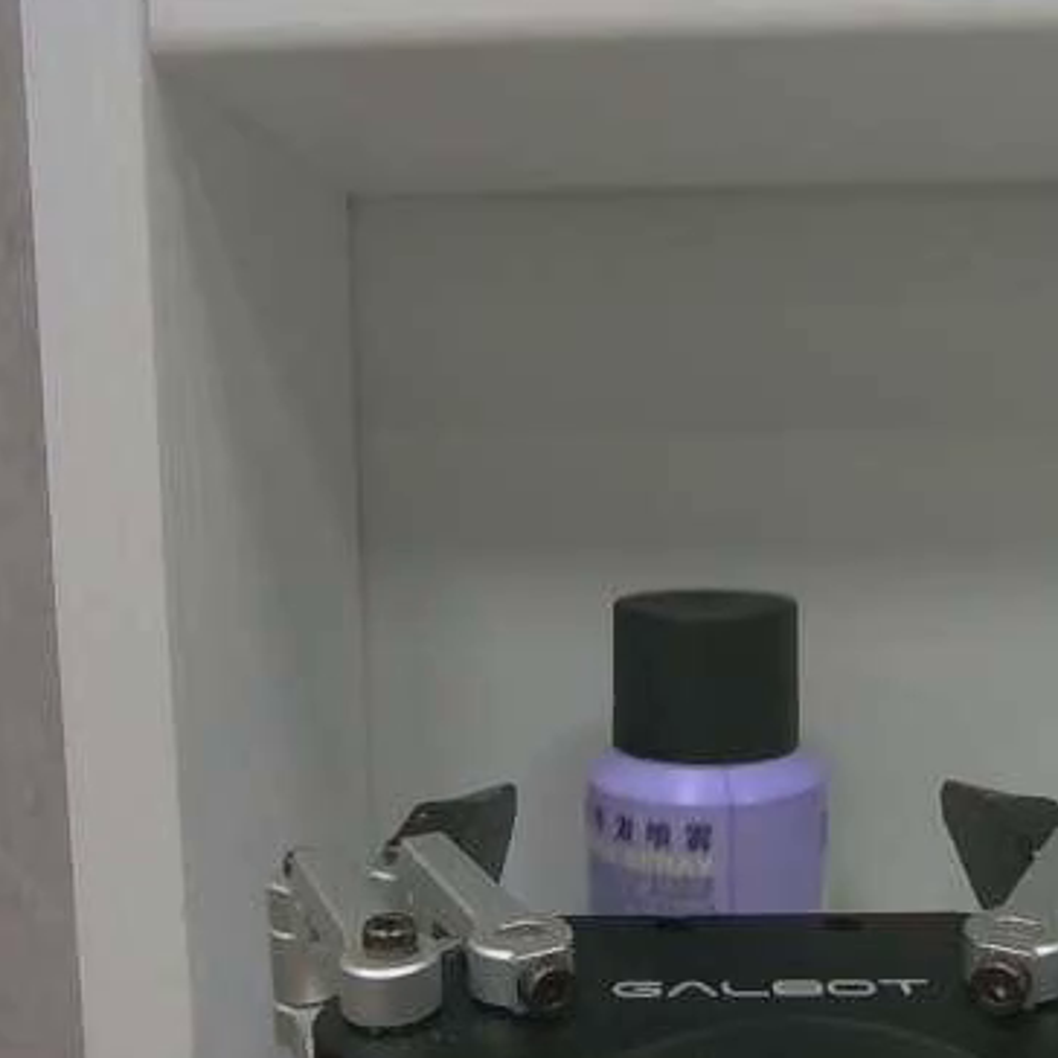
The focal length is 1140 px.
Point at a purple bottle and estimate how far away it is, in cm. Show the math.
Pixel: (704, 806)
Edges: (608, 752), (800, 752)
Apparent size = 800 - 608 = 192 px
Physical size: about 3.4 cm
Distance from the camera = focal length * physical size / apparent size = 1140 * 3.4 / 192 = 20.2 cm
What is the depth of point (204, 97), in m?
0.175
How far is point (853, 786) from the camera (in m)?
0.262
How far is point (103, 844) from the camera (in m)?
0.163
